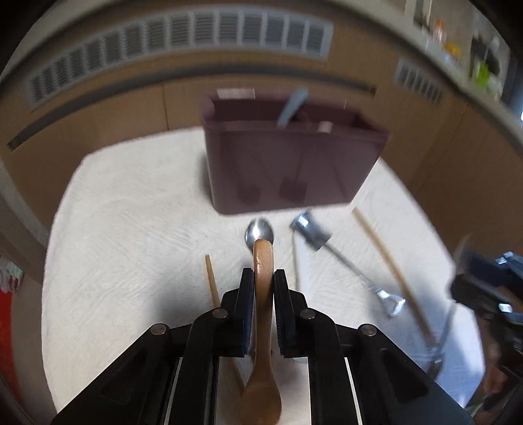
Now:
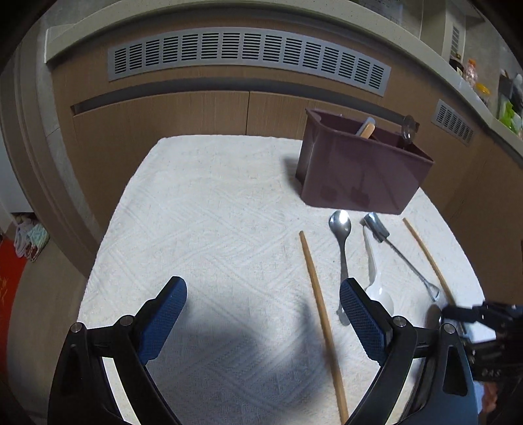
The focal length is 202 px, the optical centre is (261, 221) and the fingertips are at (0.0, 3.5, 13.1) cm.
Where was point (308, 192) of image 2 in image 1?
[219, 199]
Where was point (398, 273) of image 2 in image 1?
[340, 290]
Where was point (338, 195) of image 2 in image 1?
[263, 193]
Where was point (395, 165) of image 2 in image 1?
[332, 144]
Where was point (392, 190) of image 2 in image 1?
[339, 170]
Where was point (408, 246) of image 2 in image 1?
[358, 248]
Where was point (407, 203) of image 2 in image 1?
[359, 185]
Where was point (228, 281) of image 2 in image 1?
[134, 325]
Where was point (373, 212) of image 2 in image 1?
[306, 211]
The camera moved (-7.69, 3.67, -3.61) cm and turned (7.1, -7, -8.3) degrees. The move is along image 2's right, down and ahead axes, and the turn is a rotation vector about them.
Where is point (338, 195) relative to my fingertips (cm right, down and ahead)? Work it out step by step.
In image 1: (263, 193)
Lens distortion: too large to triangulate
Depth ≈ 23.8 cm
Right of the camera ≈ 9.6 cm
Down from the camera ≈ -3.2 cm
From the fingertips = (right, down, depth) - fingertips = (9.6, -3.2, 23.8) - (0.0, 3.5, 13.1) = (9.6, -6.7, 10.7) cm
Between the fingers? no
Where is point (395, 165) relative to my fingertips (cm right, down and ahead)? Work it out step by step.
In image 1: (332, 144)
Lens distortion: too large to triangulate
Depth ≈ 19.9 cm
Right of the camera ≈ 16.2 cm
Down from the camera ≈ -6.8 cm
From the fingertips = (right, down, depth) - fingertips = (16.2, -6.8, 19.9) - (0.0, 3.5, 13.1) = (16.2, -10.3, 6.8) cm
Between the fingers? no
